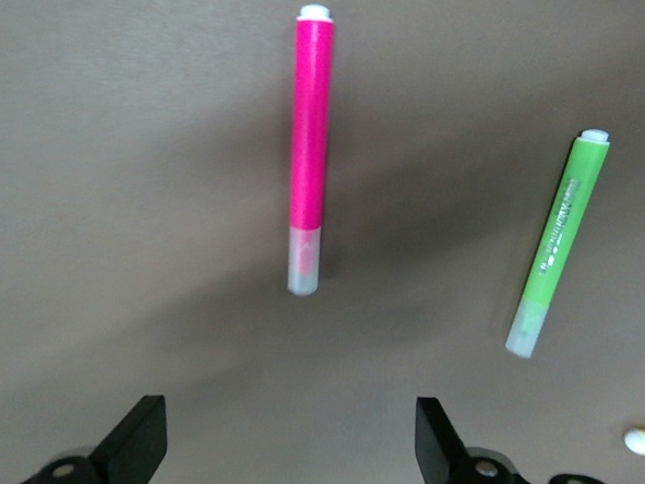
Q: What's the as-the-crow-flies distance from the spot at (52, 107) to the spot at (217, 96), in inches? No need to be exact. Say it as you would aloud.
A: three inches
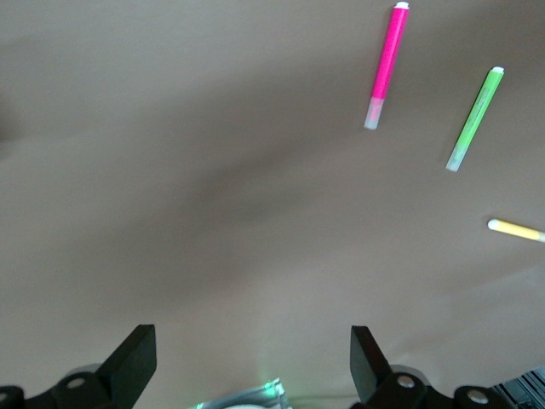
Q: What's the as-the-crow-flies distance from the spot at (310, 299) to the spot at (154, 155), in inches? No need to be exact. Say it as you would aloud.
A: twelve inches
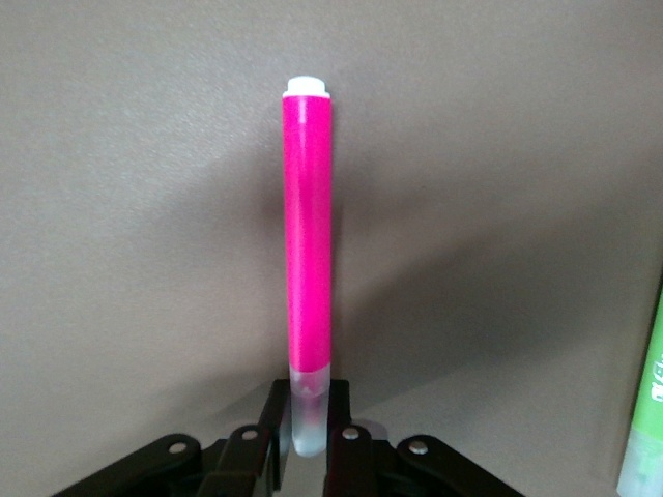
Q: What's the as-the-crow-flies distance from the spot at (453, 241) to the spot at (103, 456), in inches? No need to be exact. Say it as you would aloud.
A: six inches
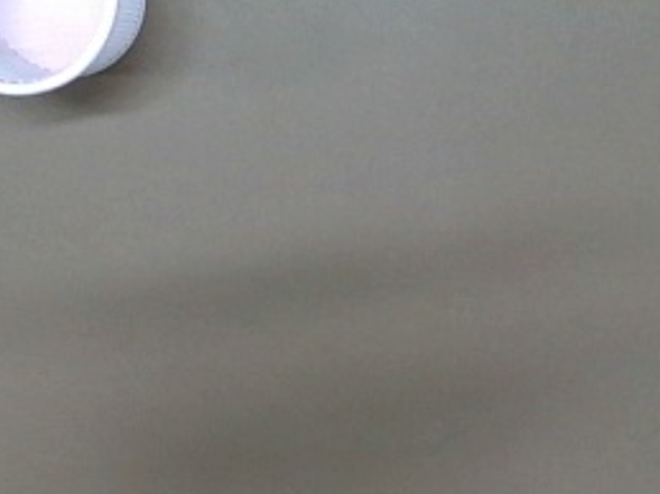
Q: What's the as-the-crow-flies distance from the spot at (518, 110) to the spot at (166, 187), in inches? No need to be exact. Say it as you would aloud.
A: seven inches
